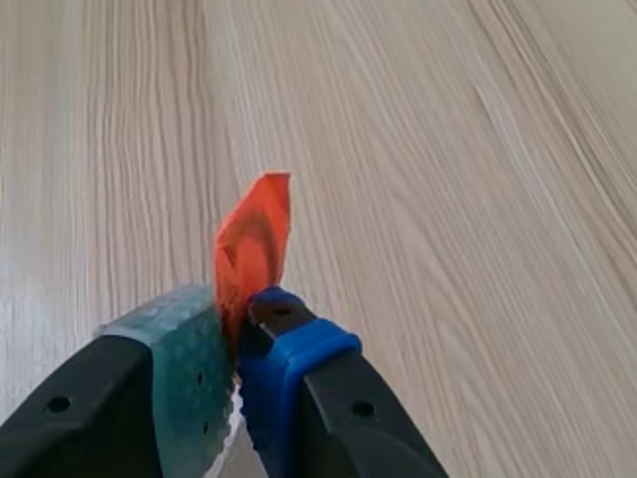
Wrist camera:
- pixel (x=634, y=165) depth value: 0.386 m
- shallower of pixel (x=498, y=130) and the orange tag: the orange tag
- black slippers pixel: not found
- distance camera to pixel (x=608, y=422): 0.306 m
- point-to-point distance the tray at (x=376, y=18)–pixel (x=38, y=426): no tray in this image
